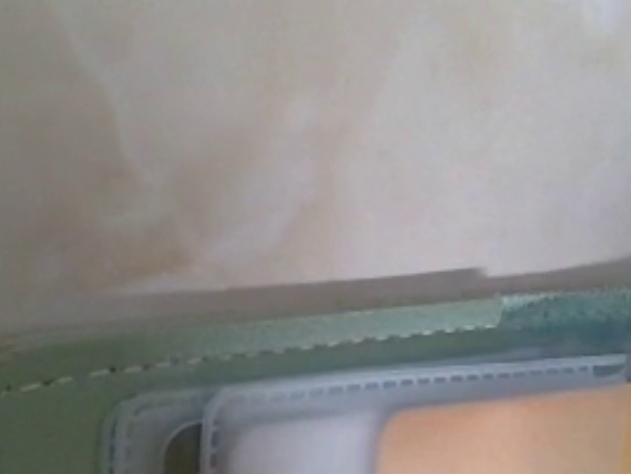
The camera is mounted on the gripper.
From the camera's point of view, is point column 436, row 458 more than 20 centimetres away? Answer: no
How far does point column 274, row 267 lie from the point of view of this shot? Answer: I'd say 8.7 centimetres.
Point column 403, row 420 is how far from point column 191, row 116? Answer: Close to 3.8 centimetres.
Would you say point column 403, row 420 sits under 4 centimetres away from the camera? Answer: no
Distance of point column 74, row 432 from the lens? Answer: Somewhere near 7.7 centimetres.
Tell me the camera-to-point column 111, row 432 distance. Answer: That's 7.9 centimetres.
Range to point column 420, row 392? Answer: That's 9.5 centimetres.
